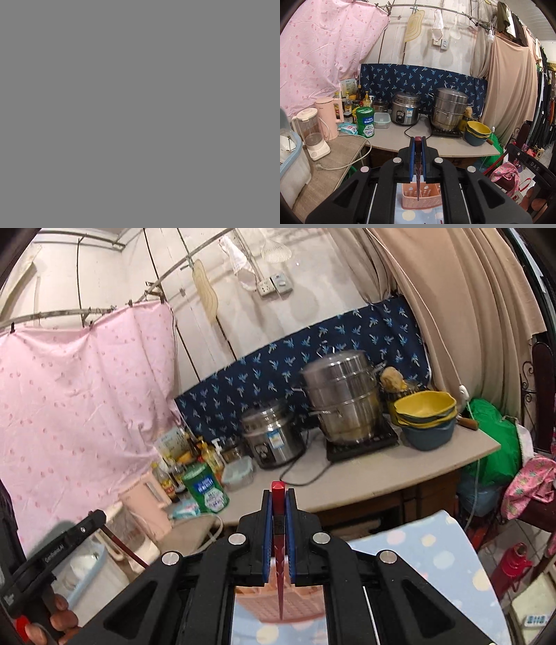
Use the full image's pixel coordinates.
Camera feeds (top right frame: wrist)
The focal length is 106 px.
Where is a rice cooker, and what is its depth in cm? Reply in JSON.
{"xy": [405, 110], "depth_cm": 83.8}
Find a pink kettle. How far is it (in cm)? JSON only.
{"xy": [329, 117], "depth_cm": 45.0}
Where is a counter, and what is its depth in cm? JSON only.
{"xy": [401, 139], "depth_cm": 71.3}
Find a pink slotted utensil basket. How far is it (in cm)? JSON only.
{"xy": [421, 199], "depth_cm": 25.9}
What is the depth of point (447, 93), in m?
0.742
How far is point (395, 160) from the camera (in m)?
0.078
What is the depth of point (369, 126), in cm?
62.7
